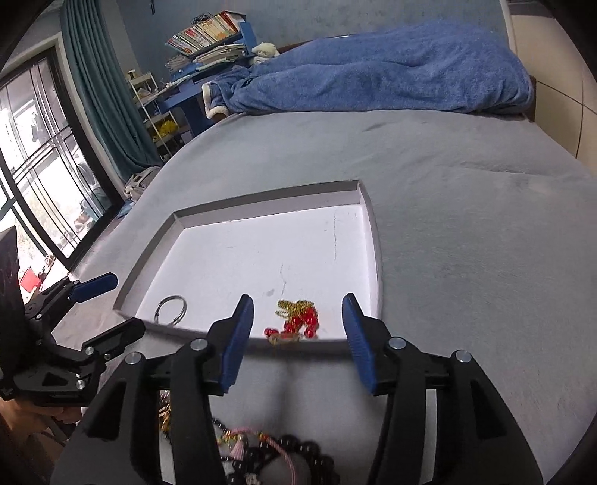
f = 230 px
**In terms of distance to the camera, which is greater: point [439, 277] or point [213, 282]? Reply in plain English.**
Between point [439, 277] and point [213, 282], the greater distance from the camera belongs to point [213, 282].

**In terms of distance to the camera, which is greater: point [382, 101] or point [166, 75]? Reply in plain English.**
Between point [382, 101] and point [166, 75], the greater distance from the camera belongs to point [166, 75].

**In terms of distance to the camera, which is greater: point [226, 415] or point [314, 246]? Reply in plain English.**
Between point [226, 415] and point [314, 246], the greater distance from the camera belongs to point [314, 246].

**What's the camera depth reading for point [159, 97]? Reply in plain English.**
The range from the camera to point [159, 97] is 121.4 cm.

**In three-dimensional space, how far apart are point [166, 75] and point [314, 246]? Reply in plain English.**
Going straight from point [166, 75] to point [314, 246] covers 225.9 cm.

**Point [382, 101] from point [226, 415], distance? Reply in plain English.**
The 3D distance between point [382, 101] and point [226, 415] comes to 90.7 cm.

